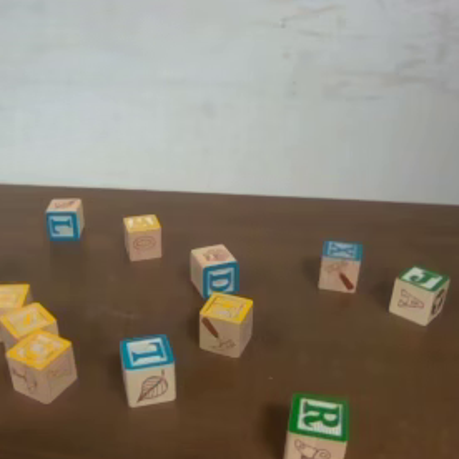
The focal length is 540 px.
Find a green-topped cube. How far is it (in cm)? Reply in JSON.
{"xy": [318, 436], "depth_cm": 27.7}
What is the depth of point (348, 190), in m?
0.622
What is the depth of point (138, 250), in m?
0.506
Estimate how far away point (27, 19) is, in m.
0.580
